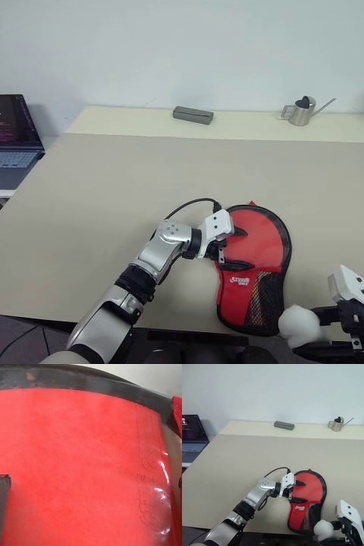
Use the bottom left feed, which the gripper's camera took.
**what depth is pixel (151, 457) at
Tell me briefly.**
Around 122 millimetres.

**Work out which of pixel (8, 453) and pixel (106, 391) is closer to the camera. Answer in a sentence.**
Pixel (8, 453) is in front.

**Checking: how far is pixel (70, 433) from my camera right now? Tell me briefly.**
130 millimetres or so.

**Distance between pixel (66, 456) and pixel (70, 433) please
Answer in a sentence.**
The distance is about 15 millimetres.

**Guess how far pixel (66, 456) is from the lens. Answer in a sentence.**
It's roughly 120 millimetres from the lens.

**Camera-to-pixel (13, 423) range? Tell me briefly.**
Looks like 131 millimetres.

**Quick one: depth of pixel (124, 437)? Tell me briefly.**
Depth: 130 millimetres.

